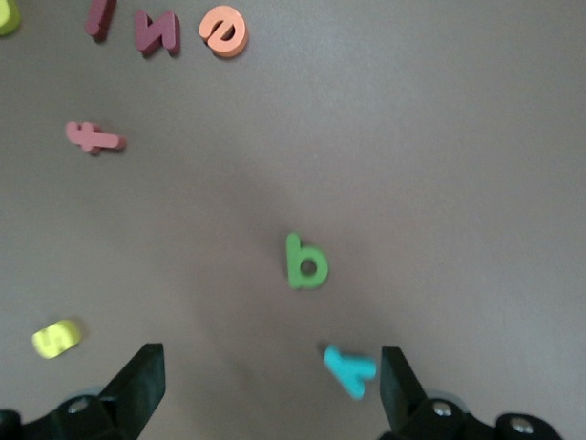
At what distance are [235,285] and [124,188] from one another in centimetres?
9.3

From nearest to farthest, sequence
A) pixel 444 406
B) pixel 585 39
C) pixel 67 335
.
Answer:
pixel 444 406
pixel 585 39
pixel 67 335

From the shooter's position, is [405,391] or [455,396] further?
[455,396]

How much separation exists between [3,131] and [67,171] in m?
0.048

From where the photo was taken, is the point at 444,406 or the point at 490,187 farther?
the point at 490,187

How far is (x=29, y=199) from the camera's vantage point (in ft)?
0.790

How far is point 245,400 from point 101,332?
0.348 ft

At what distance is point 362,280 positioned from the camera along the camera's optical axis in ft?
0.746

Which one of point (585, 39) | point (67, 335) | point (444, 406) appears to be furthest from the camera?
point (67, 335)

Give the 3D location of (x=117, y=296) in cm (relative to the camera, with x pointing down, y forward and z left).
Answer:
(5.0, 24.3, 11.5)

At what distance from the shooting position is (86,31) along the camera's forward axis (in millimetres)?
219

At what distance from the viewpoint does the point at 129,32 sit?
0.733ft

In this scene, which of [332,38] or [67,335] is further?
[67,335]

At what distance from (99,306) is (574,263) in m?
0.298

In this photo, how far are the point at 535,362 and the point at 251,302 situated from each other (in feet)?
0.592

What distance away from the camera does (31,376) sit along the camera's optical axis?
255 mm

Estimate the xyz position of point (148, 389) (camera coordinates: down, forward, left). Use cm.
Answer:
(6.2, 13.4, 5.3)

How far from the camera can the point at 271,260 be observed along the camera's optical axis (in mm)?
231

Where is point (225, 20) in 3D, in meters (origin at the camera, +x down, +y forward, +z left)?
(-0.114, 0.209, 0.038)

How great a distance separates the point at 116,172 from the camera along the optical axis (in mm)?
234

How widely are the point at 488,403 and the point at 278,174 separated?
19.5 cm

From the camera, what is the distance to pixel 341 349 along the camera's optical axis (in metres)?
0.233

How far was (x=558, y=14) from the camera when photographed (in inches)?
7.94
